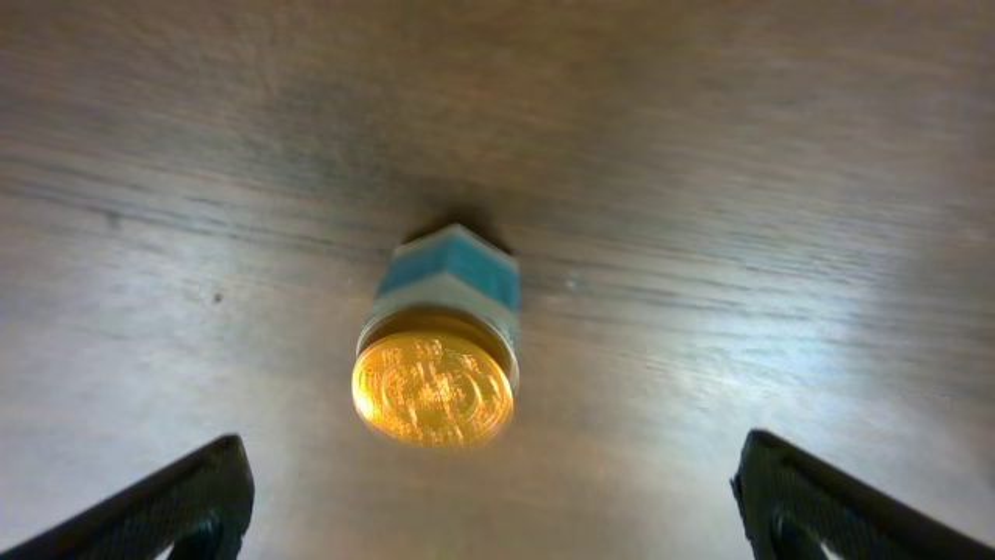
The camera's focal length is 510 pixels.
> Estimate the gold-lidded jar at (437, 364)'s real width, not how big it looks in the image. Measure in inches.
1.4in
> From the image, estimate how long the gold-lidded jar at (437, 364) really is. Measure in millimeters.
59mm
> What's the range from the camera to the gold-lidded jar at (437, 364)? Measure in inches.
4.3in
